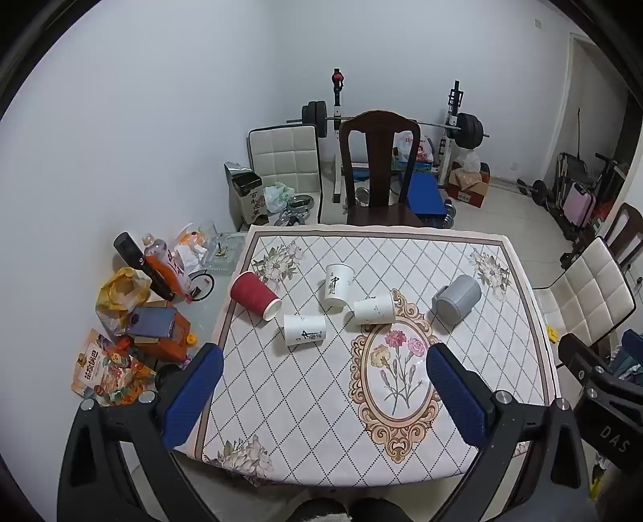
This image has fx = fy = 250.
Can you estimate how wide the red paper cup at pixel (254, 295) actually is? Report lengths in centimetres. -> Best guess: 7.3 cm.
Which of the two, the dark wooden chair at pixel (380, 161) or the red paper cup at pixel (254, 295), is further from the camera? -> The dark wooden chair is the more distant one.
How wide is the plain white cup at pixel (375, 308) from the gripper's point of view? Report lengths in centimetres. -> My estimate is 5.8 cm.
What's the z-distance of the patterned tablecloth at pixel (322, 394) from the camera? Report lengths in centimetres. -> Its depth is about 45.3 cm.
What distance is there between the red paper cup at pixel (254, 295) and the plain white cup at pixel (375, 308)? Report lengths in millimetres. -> Approximately 264 mm.
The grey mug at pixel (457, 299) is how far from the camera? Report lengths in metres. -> 0.480 m.
